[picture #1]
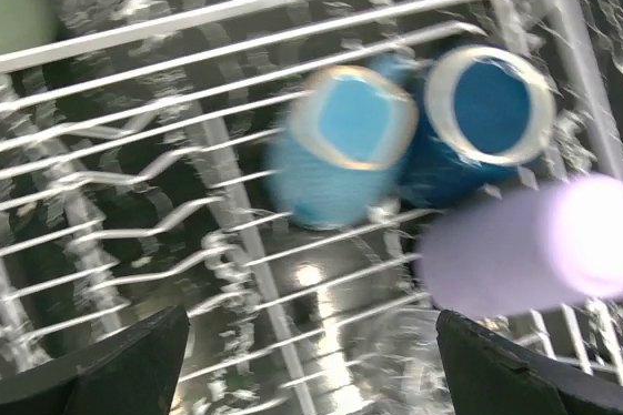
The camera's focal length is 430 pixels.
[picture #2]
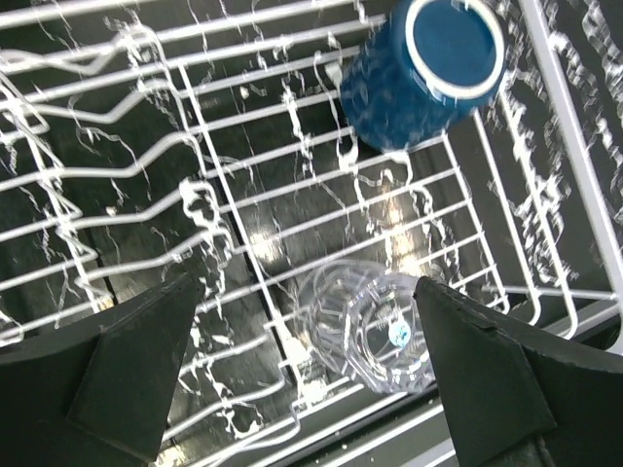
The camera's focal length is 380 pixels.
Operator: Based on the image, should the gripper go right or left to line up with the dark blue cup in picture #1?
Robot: right
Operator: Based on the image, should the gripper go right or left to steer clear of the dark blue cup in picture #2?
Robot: left
